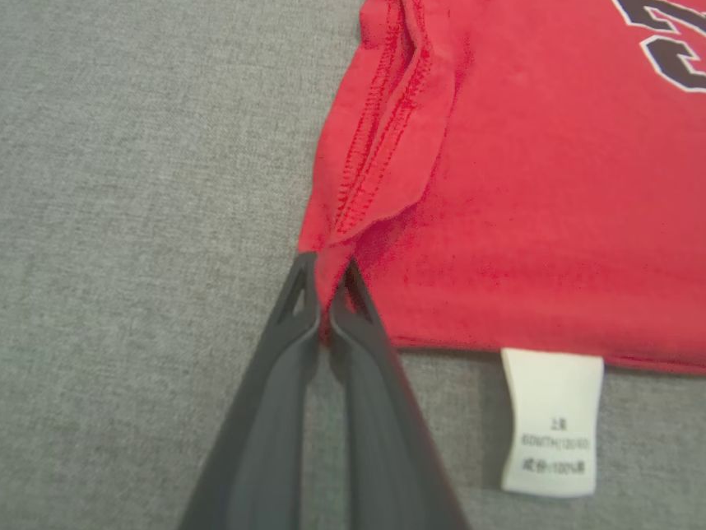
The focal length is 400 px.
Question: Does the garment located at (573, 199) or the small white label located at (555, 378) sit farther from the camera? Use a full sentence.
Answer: Seen from the camera, of the garment located at (573, 199) and the small white label located at (555, 378) the further one is the garment.

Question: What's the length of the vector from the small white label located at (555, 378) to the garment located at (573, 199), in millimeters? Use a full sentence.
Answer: The actual distance between the small white label located at (555, 378) and the garment located at (573, 199) is close to 61 millimeters.

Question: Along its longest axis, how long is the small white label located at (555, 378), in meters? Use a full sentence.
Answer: From one end to the other, the small white label located at (555, 378) is roughly 0.035 meters.

